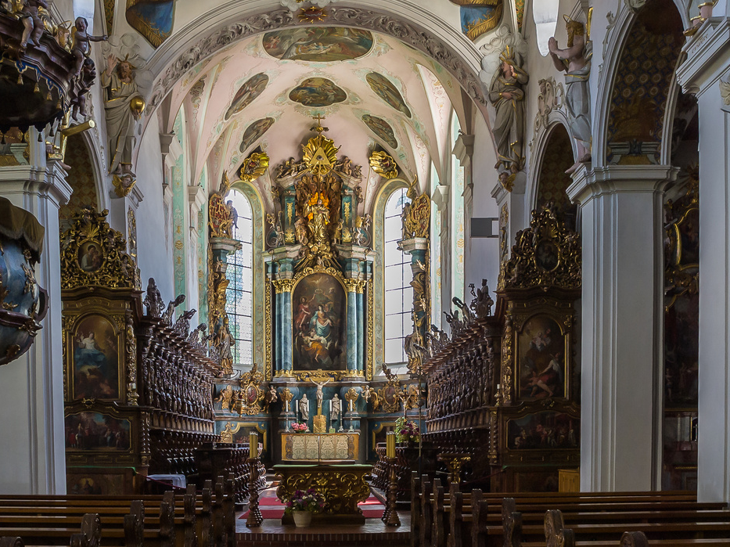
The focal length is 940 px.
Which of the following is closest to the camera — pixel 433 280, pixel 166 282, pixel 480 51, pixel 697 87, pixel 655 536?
pixel 655 536

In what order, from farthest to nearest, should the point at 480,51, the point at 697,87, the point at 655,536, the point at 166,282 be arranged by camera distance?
the point at 166,282
the point at 480,51
the point at 697,87
the point at 655,536

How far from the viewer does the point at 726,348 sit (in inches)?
255

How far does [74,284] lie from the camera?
479 inches

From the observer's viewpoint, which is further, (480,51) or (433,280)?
(433,280)

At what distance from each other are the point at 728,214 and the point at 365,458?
19.2 meters

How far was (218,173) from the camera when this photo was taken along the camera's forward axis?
23453 mm

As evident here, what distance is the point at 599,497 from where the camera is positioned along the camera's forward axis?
716 cm

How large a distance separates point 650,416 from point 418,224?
50.5 ft

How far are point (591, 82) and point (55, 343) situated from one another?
20.4 ft

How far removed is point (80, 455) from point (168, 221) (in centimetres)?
738

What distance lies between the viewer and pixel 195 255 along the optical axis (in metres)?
22.3

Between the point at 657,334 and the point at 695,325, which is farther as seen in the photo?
the point at 695,325

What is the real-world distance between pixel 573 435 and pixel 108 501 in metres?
6.68

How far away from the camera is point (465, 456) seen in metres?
13.9

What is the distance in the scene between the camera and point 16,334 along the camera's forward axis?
5.70 meters

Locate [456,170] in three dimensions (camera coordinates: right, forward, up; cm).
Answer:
(192, 1997, 216)

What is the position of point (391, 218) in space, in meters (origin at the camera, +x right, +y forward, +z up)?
(0.73, 26.37, 1.53)

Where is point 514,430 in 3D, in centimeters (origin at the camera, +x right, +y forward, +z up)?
(183, 1173, -193)

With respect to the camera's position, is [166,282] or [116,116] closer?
[116,116]

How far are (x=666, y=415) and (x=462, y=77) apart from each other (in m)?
6.31

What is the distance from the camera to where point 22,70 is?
5766 mm

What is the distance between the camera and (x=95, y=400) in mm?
11892
